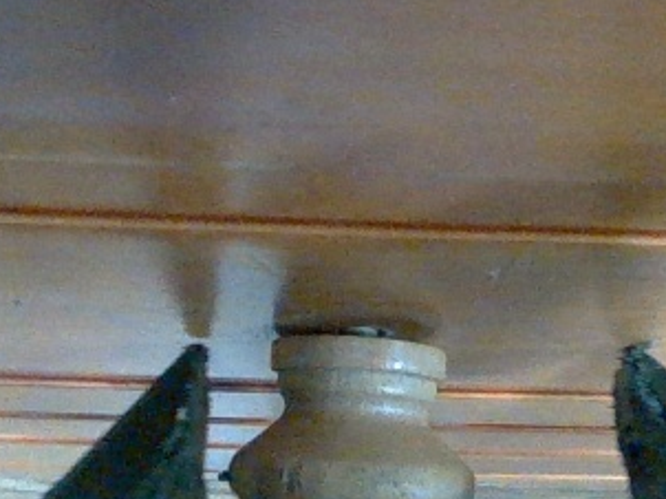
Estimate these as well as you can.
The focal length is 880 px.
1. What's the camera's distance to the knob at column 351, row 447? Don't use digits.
ninety millimetres
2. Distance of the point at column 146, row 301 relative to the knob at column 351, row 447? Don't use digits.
twenty-five millimetres
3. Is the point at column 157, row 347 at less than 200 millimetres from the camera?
yes
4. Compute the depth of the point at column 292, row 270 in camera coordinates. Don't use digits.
eighty-one millimetres
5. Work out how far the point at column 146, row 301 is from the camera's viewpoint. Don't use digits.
ninety millimetres
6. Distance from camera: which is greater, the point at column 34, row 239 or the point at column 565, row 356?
the point at column 565, row 356
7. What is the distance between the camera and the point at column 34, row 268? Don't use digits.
eighty millimetres
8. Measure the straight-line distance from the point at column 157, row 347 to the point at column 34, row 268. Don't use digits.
thirty millimetres
